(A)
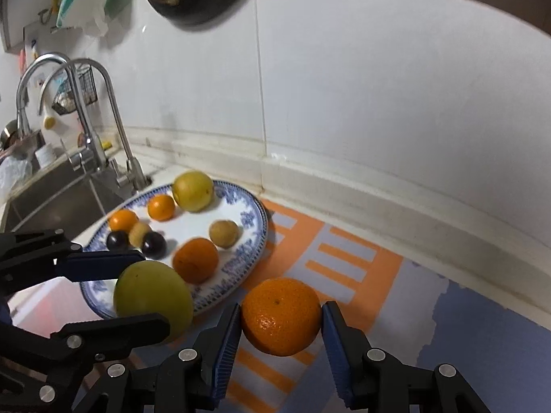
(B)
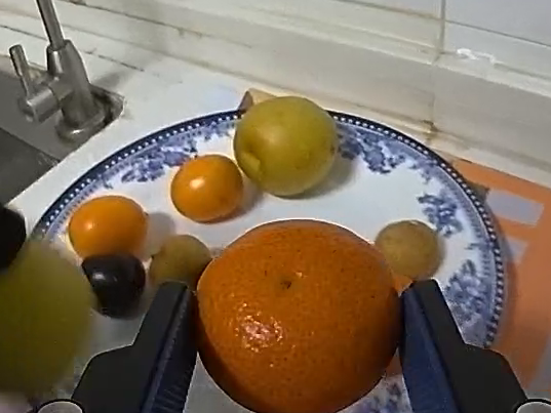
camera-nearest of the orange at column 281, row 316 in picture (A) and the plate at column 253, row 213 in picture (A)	the orange
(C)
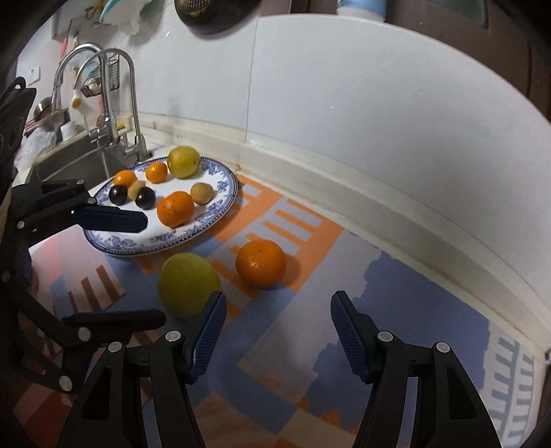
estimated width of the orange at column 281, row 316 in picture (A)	4 cm
